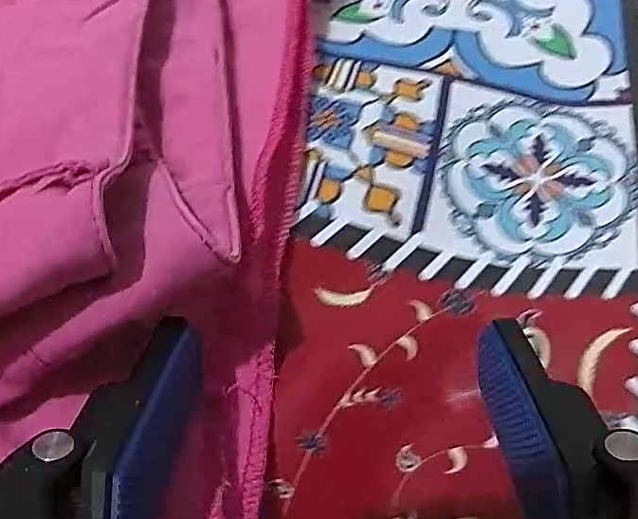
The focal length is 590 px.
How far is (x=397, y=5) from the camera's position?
207 mm

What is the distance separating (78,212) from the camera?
0.358ft

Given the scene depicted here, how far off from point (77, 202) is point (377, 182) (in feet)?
0.289

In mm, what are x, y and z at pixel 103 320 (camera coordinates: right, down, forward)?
(-45, 13, 117)

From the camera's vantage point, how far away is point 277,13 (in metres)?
0.173

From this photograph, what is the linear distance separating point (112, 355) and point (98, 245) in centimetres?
2.7

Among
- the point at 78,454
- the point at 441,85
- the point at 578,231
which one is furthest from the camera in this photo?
the point at 441,85

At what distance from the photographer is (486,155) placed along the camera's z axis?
0.565ft

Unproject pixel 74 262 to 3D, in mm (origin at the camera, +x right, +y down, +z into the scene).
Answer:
(-48, 1, 109)

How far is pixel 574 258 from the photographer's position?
150 mm

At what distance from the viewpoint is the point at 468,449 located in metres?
0.132

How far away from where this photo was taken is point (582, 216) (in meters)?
0.155

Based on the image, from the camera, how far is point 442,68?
0.188m

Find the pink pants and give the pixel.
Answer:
(25,149)

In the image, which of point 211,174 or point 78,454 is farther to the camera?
point 211,174

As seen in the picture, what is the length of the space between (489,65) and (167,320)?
0.465 ft

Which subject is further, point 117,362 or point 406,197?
point 406,197

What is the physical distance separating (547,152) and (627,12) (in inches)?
2.89
